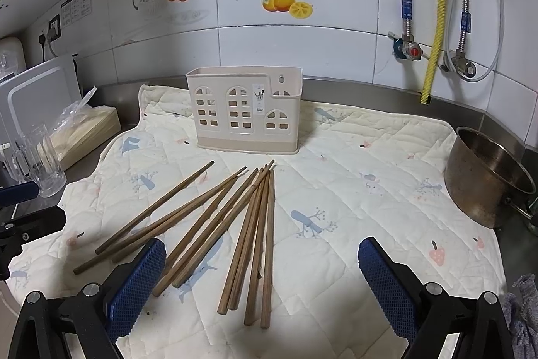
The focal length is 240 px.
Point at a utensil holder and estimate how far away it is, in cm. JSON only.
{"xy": [246, 109], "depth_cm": 38.2}
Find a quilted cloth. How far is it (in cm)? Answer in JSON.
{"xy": [364, 174], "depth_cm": 36.4}
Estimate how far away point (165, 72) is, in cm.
52.6
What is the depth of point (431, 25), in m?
0.320
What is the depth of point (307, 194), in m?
0.330
